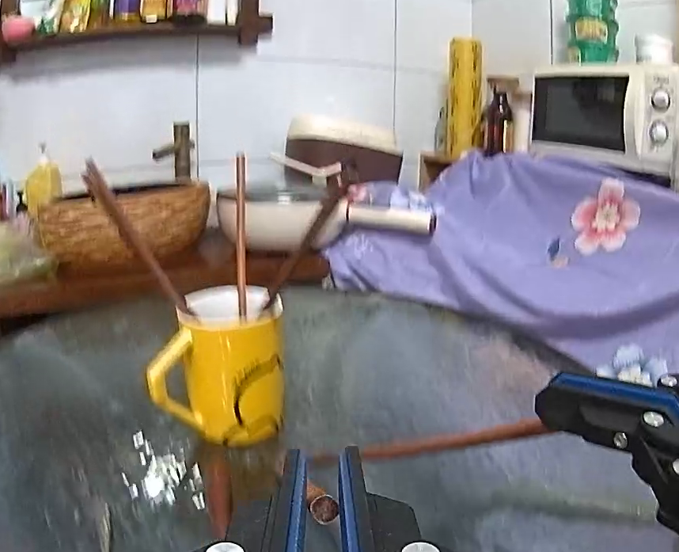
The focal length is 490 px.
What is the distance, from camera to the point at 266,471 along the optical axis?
0.34 m

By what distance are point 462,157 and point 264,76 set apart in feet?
1.96

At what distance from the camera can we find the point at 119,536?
26.0 cm

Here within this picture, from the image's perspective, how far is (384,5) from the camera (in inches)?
53.51

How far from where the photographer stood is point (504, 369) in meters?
0.52

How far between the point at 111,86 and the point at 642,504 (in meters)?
1.37

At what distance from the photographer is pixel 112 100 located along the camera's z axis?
1142 millimetres

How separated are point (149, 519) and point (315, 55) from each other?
4.354 ft

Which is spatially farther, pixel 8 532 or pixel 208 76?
pixel 208 76

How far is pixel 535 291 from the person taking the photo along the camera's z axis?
85.2 centimetres

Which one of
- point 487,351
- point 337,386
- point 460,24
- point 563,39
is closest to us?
point 337,386

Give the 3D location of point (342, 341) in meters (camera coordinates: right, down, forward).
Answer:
(0.003, 0.079, 0.586)

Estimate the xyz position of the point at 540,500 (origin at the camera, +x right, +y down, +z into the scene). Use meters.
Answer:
(0.149, 0.159, 0.305)

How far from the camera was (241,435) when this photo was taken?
372 millimetres

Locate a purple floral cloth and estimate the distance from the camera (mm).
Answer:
(604,263), 837 mm

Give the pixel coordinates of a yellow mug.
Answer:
(232, 382)

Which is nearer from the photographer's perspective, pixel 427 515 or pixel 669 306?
pixel 427 515

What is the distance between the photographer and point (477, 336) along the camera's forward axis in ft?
2.00

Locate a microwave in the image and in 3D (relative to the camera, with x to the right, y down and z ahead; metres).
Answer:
(596, 108), at (0.604, -0.412, 0.992)

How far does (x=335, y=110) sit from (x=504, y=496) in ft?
4.17

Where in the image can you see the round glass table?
(10, 477)
